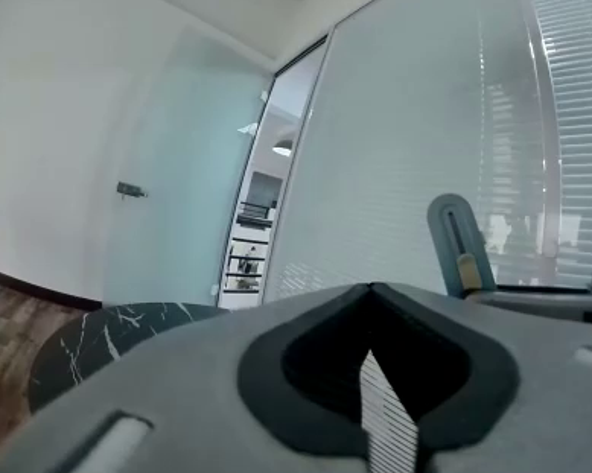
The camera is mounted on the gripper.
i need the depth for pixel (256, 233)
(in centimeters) around 274.0cm
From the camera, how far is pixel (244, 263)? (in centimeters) around 274.3cm
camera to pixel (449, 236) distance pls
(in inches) around 4.2in
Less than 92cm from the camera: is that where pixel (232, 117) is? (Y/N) N
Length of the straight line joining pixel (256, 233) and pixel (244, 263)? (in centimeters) around 36.6cm
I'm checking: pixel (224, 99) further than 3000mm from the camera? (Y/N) N
